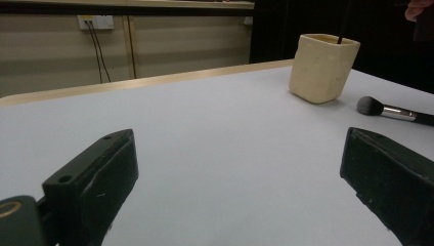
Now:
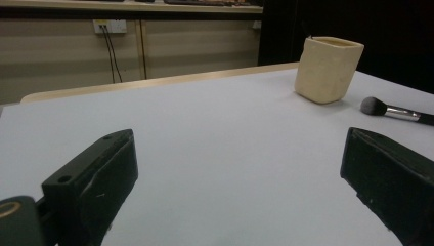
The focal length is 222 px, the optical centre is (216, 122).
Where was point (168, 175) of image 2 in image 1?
[156, 188]
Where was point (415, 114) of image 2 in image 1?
[411, 114]
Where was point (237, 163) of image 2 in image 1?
[231, 171]
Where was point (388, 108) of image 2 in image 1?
[385, 107]
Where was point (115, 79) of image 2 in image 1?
[102, 78]
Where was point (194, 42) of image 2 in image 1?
[185, 39]
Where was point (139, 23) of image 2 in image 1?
[127, 18]
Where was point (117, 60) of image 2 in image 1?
[104, 58]
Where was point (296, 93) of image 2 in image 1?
[290, 93]
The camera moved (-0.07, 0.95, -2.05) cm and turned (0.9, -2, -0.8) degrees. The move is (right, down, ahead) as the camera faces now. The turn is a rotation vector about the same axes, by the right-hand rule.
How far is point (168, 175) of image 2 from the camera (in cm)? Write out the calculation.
Match in image 1: (156, 188)
Lens distortion: small
Corrected for the turn = (156, 188) rotated by (-0.9, 2, 0.8) degrees = (163, 190)
Shift in y = 190 − 175 = 15 px
Pixels from centre = 190 − 122 = 68 px
Depth = (focal length × move down − pixels from centre × move ahead) ÷ shift = (222 × 0.95 − 68 × (-2.05)) ÷ 15 = (210.9 − (-139.4)) ÷ 15 = 350.3 ÷ 15 = 23.4 cm
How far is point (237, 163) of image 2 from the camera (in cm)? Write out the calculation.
Match in image 1: (231, 171)
Lens distortion: small
Corrected for the turn = (231, 171) rotated by (-0.9, 2, 0.8) degrees = (238, 175)
Shift in y = 175 − 163 = 12 px
Pixels from centre = 175 − 122 = 53 px
Depth = (focal length × move down − pixels from centre × move ahead) ÷ shift = (222 × 0.95 − 53 × (-2.05)) ÷ 12 = (210.9 − (-108.65)) ÷ 12 = 319.55 ÷ 12 = 26.6 cm
